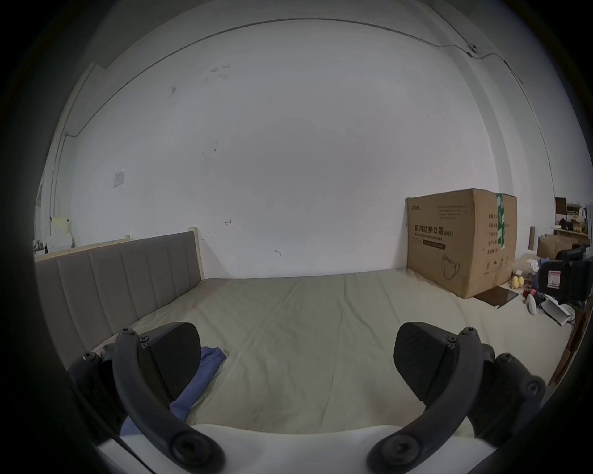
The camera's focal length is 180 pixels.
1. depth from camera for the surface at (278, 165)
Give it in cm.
Maybe 108.5 cm.
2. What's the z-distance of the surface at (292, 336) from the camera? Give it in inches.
Roughly 20.4 in.
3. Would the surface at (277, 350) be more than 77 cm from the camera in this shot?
No.
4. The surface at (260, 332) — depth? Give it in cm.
Approximately 54.3 cm.
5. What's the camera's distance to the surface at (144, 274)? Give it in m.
Roughly 0.611 m.
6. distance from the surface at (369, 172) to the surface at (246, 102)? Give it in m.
~1.043 m
